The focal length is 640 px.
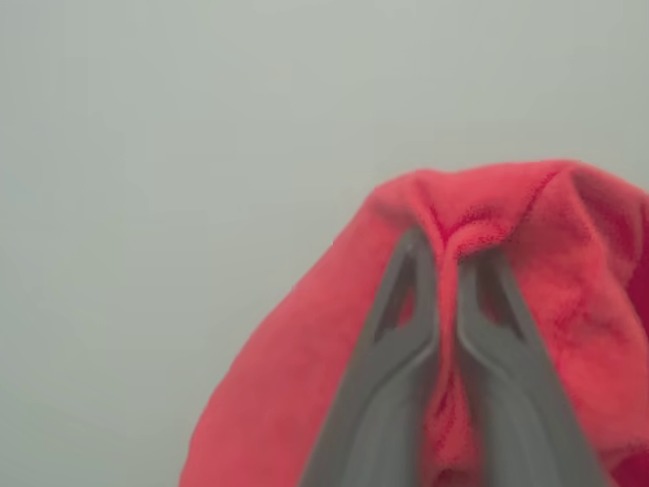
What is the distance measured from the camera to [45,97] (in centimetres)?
57.6

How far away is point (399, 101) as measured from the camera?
533mm

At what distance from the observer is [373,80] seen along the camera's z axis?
52.7cm

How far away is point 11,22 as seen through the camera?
54.9 cm

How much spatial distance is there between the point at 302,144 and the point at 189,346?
0.821 ft

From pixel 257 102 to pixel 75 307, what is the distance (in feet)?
0.930

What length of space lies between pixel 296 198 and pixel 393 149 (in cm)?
10.0

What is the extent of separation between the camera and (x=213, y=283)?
0.646 metres

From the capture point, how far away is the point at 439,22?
0.496m

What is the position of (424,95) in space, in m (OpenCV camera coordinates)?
(0.083, -0.124, 0.527)

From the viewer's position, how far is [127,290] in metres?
0.662

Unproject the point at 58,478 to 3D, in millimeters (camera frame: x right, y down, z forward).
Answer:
(-291, 263, 800)

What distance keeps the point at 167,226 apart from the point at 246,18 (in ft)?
0.679

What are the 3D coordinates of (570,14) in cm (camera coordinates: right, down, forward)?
(19.5, -18.4, 47.7)

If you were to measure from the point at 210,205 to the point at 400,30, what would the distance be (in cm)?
23.3

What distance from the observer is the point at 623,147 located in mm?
523

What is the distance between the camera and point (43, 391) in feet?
2.424
